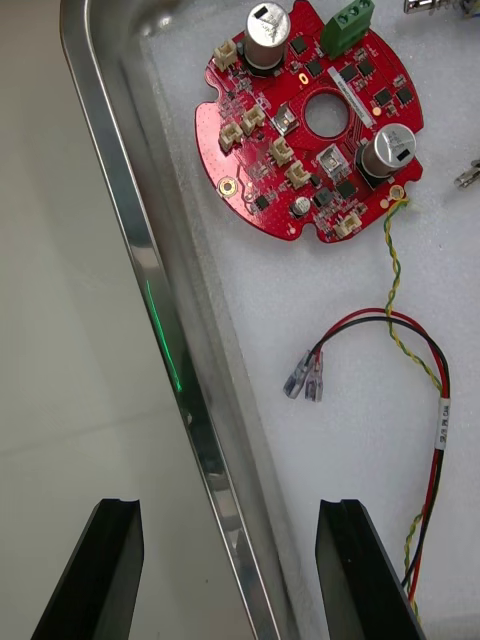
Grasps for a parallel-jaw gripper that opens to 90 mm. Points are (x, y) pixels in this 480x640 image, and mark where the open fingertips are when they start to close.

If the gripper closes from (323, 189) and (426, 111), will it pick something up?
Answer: Yes

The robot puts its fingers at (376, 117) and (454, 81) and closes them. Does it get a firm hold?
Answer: No

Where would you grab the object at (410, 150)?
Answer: [[350, 118], [410, 196]]

